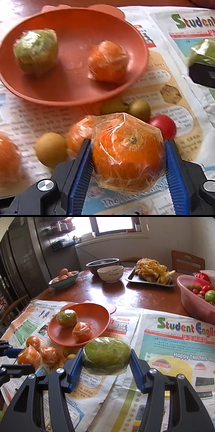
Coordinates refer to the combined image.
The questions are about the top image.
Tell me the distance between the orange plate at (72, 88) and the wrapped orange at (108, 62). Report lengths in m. 0.045 m
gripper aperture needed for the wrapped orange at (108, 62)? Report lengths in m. 0.038 m
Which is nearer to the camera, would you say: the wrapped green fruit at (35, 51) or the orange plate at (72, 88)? The wrapped green fruit
